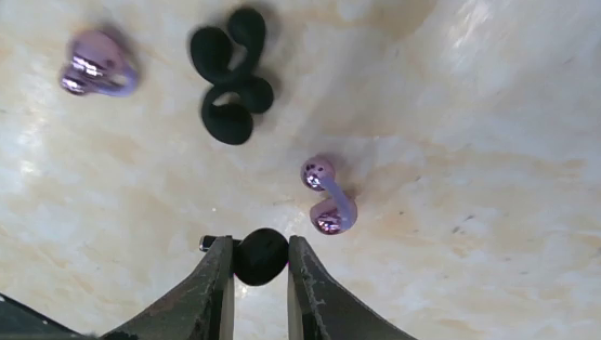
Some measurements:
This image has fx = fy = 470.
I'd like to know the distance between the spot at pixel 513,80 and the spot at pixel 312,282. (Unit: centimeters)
~9.4 centimeters

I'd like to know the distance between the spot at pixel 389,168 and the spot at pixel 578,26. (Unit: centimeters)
~7.3 centimeters

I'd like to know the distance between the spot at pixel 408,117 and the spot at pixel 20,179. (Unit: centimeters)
~18.5 centimeters

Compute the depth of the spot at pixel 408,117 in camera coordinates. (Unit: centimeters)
~16.2 centimeters

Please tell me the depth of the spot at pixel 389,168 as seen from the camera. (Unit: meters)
~0.176 meters

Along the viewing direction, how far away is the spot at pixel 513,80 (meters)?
~0.148 meters

